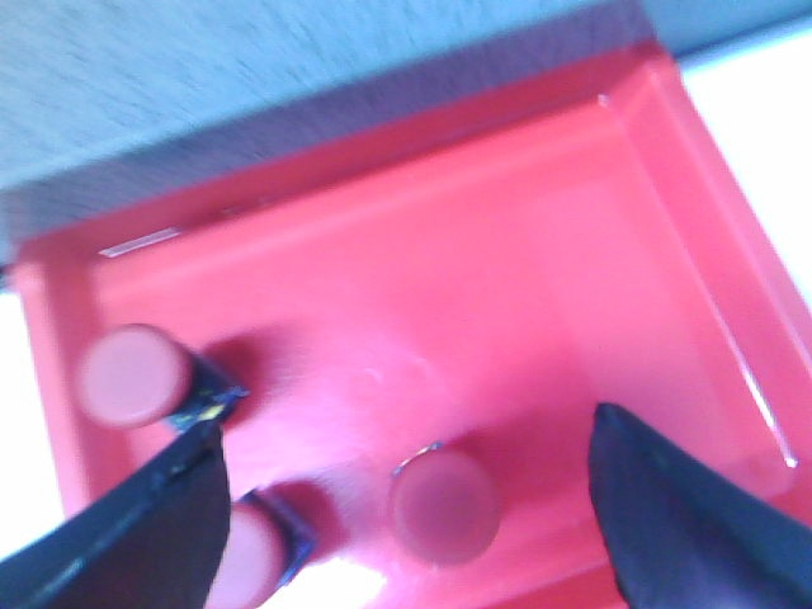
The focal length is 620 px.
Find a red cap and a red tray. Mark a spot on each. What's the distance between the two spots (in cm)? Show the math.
Red cap: at (133, 379), depth ≈ 23.0 cm
Red tray: at (410, 284), depth ≈ 31.5 cm
Offset across the image ≈ 10.8 cm
Depth offset = 31.5 - 23.0 = 8.5 cm
Distance = √(offset across the image² + depth offset²) = √(10.8² + 8.5²) = 13.7 cm
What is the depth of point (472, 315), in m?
0.309
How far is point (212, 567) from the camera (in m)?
0.103
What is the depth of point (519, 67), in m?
0.276
